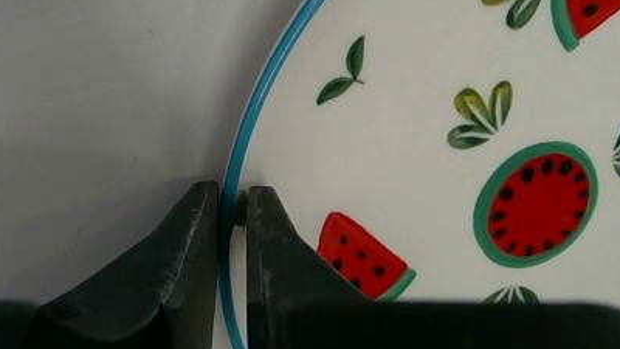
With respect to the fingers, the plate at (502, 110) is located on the right.
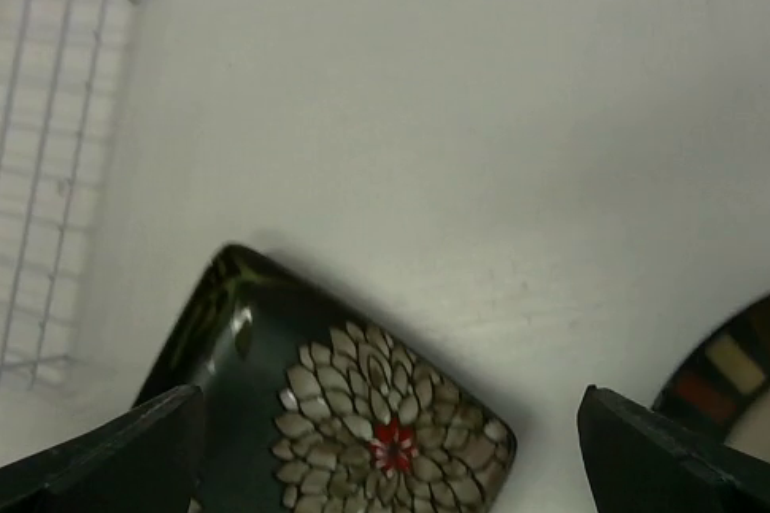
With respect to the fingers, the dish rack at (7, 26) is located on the left.
